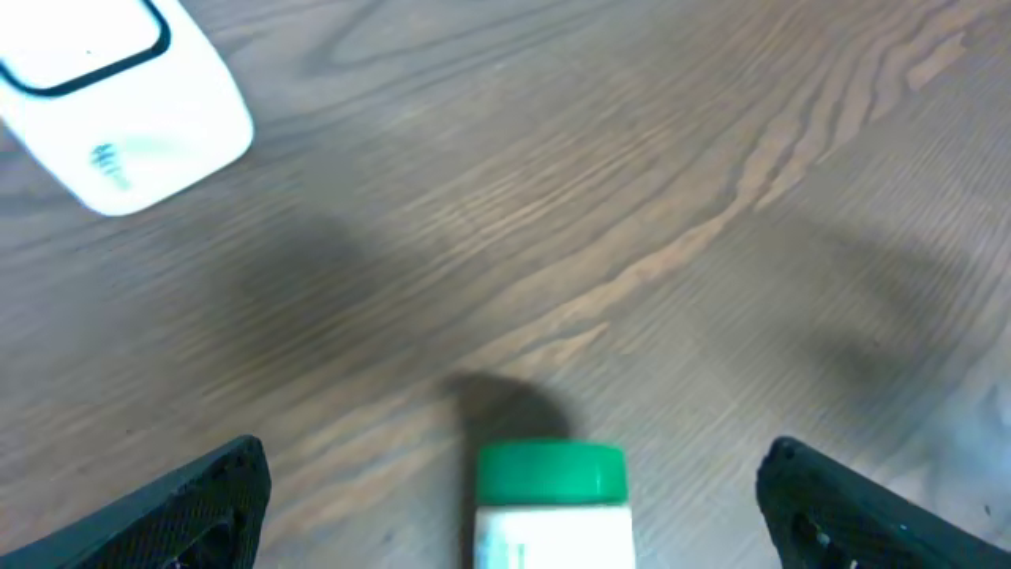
<question>Set the gripper width for the green lid: how wide is it? A rough figure will do.</question>
<answer>Approx. 1 in</answer>
<question>Longest visible extent of the green lid? A rough figure will do.</question>
<answer>Approx. 2 in</answer>
